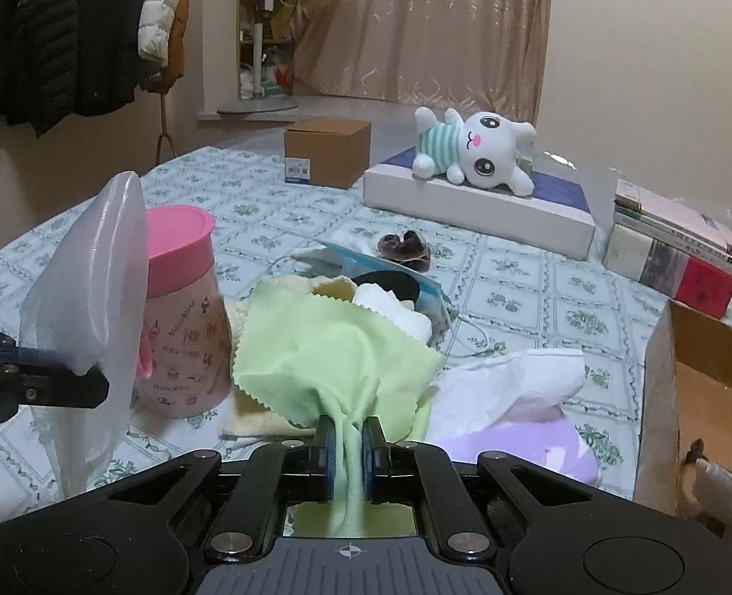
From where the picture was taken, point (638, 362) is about 350 millimetres away.
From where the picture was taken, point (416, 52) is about 1858 millimetres away.
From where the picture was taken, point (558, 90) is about 1135 millimetres away.
